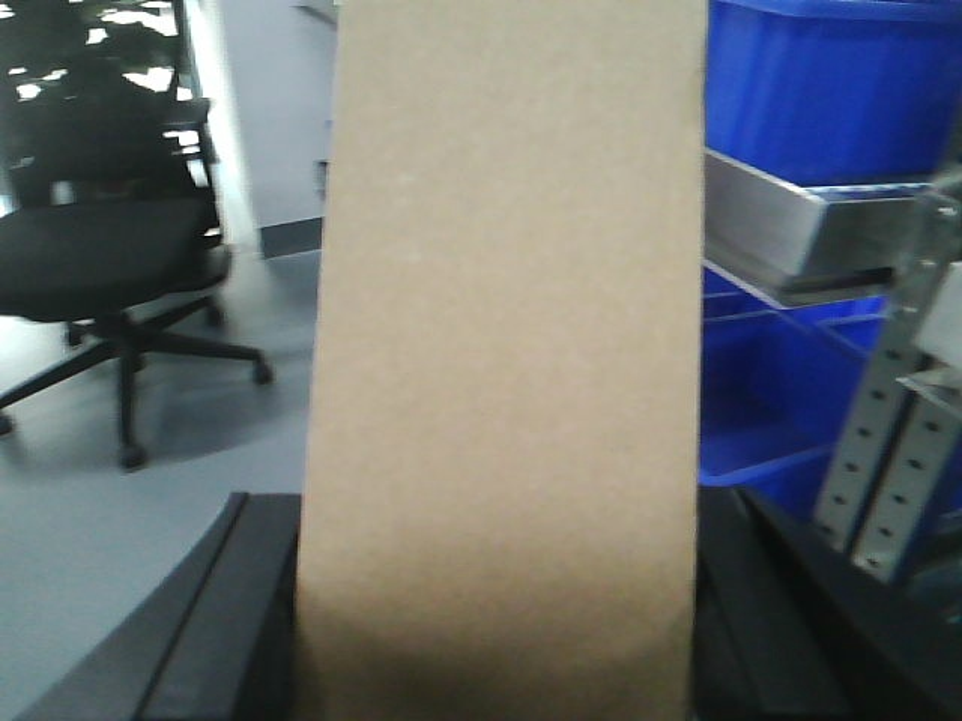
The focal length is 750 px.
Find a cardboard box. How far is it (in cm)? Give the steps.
Pixel: (505, 302)
Endpoints: (316, 356), (700, 364)
Apparent size = √((700 − 316)² + (364 − 356)²) = 384 px
Actual size ≈ 4.4 cm
Distance = focal length × actual size / apparent size = 750 × 4.4 / 384 = 8.6 cm
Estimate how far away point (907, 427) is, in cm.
76.3
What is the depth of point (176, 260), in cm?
159.2
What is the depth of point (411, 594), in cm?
8.4
